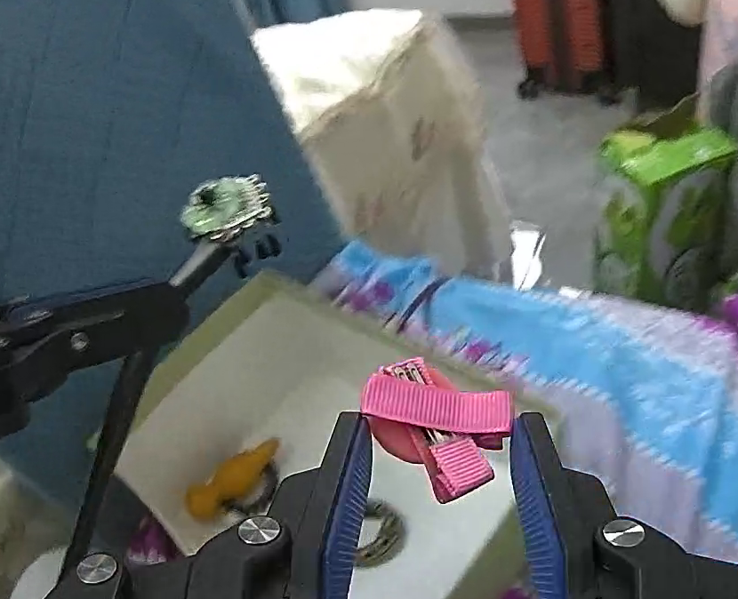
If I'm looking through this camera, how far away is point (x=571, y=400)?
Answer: ~0.34 m
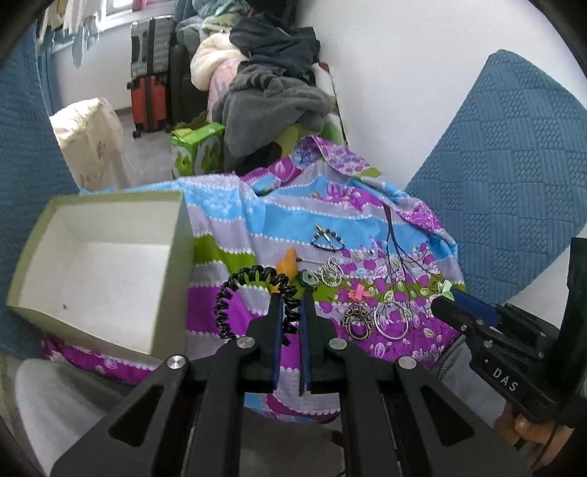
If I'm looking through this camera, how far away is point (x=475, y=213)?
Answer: ~0.32 m
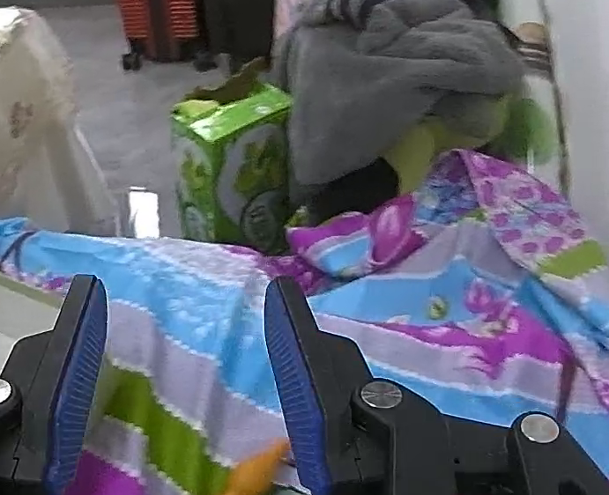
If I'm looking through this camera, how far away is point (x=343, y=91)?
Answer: ~0.67 m
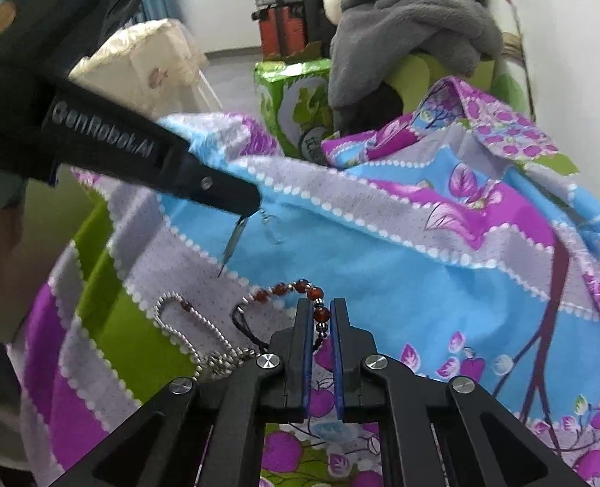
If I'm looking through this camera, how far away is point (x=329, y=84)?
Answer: ~0.50 m
